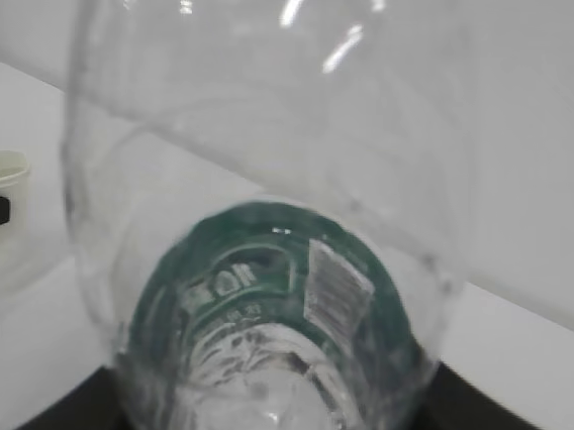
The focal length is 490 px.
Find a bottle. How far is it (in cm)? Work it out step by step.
Position in the image: (267, 153)
Opposite edges: (75, 242), (464, 242)
Size in the image = 464 − 75 = 389 px
Real size ≈ 38.7 cm
Distance from the camera = focal length × real size / size in the image = 490 × 38.7 / 389 = 48.7 cm
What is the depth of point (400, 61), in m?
0.432
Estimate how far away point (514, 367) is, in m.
0.435
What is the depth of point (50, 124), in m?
0.681
